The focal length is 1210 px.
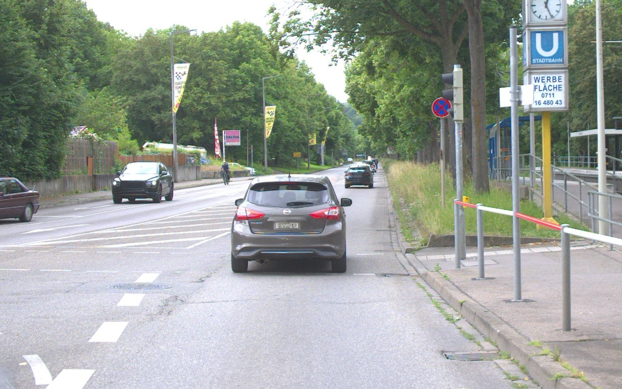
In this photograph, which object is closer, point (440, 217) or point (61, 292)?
point (61, 292)

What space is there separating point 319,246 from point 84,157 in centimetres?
4556

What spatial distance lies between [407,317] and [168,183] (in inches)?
1527

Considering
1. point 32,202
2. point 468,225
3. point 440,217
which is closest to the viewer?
point 468,225

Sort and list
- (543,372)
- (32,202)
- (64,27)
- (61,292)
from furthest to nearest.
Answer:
1. (64,27)
2. (32,202)
3. (61,292)
4. (543,372)

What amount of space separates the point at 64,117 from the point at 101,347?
4168 centimetres

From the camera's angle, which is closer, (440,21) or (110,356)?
(110,356)

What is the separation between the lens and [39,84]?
48.0 m

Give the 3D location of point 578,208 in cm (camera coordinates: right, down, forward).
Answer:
(625, 31, 2811)

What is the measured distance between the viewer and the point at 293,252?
17.3 meters

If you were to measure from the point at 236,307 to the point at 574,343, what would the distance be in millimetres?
5081

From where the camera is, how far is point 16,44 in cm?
4548

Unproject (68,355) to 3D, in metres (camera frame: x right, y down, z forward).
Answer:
(-2.05, 1.35, 10.21)

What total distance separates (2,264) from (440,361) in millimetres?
11753

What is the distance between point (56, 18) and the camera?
165 ft

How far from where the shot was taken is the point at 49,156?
51877 mm

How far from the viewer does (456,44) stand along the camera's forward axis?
118ft

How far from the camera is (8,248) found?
24639 millimetres

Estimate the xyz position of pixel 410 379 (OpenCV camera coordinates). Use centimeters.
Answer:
(76, 140, 923)

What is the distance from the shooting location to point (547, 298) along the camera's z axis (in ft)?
44.7

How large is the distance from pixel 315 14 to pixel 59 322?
24880mm

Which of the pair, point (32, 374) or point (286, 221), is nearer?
point (32, 374)

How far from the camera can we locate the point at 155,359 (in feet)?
33.0
